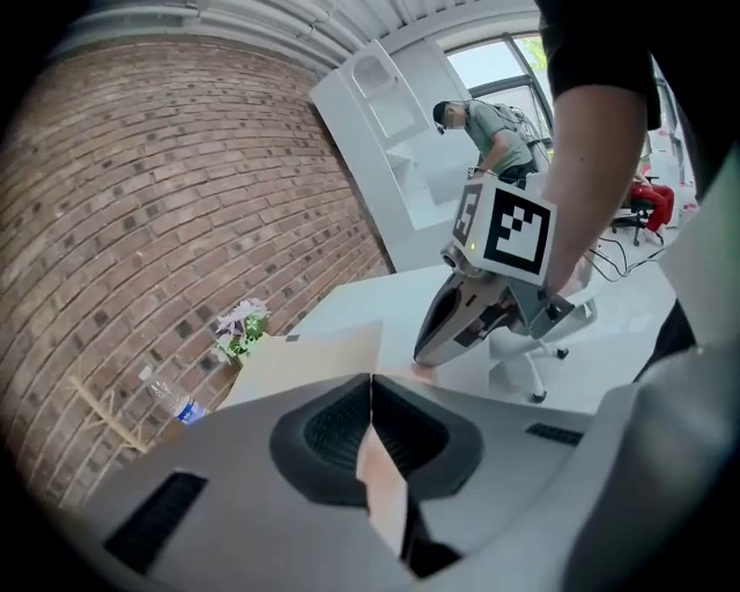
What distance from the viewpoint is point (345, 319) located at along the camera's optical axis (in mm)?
513

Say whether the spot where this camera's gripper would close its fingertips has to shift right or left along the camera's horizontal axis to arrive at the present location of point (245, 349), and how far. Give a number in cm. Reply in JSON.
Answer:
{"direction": "left", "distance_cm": 34.0}

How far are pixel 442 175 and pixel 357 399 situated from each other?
2.286 metres

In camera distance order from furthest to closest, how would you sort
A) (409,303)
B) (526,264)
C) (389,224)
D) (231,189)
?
(389,224)
(231,189)
(409,303)
(526,264)

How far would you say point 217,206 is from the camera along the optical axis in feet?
1.463

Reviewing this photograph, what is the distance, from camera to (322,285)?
789 millimetres

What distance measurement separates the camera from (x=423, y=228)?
1018mm

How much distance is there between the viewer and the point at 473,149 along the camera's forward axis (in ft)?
4.617

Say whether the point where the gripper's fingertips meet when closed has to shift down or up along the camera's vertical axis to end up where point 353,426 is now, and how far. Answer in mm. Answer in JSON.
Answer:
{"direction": "down", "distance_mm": 22}

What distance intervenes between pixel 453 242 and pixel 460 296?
0.184 feet

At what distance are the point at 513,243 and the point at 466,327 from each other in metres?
0.081

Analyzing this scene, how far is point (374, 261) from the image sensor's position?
117.9 centimetres

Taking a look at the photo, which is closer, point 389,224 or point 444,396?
point 444,396

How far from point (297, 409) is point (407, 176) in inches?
72.68

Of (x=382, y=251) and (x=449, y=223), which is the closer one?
(x=449, y=223)

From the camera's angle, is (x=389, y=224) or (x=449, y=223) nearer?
(x=449, y=223)

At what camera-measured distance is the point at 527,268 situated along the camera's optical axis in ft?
0.340

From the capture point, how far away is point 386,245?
1223 mm

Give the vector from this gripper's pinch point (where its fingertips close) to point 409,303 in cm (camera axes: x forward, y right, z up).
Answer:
(32.1, 9.3, 2.3)

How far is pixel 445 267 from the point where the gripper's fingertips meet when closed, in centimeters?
46.0

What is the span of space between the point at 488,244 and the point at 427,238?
40.36 inches

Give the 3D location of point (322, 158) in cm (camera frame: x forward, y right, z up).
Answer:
(88.0, -28.4, 79.4)

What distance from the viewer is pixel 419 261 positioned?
45.90 inches

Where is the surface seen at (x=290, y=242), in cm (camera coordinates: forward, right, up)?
(68.0, -32.9, 20.6)

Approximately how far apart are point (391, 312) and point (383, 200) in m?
0.872

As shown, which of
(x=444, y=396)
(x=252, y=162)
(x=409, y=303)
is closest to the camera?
(x=444, y=396)

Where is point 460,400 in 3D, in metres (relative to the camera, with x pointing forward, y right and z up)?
(0.070, 0.043, -0.052)
